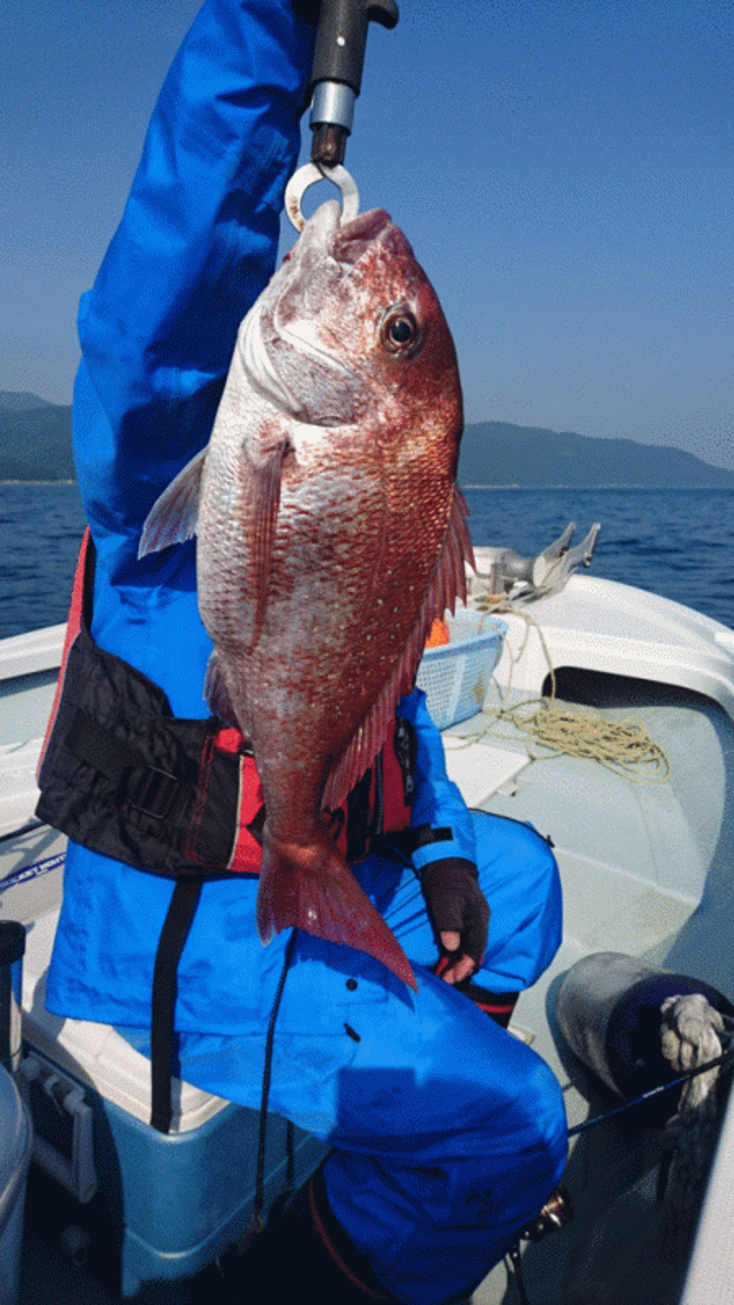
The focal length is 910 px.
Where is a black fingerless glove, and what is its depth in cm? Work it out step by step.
Pixel: (457, 902)
Edges: (439, 862), (480, 963)
Span in pixels = √((480 − 439)² + (963 − 862)²) = 109 px
Actual span ≈ 15.8 cm
Distance = focal length × actual span ÷ span in pixels = 910 × 15.8 ÷ 109 = 131.9 cm
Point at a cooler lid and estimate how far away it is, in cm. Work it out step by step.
Pixel: (98, 1046)
Edges: (23, 974), (190, 1131)
Span in pixels = √((190 − 23)² + (1131 − 974)²) = 229 px
Actual span ≈ 30.0 cm
Distance = focal length × actual span ÷ span in pixels = 910 × 30.0 ÷ 229 = 119.2 cm
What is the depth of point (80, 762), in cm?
114.6
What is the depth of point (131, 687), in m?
1.146
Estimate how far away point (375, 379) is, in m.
0.904
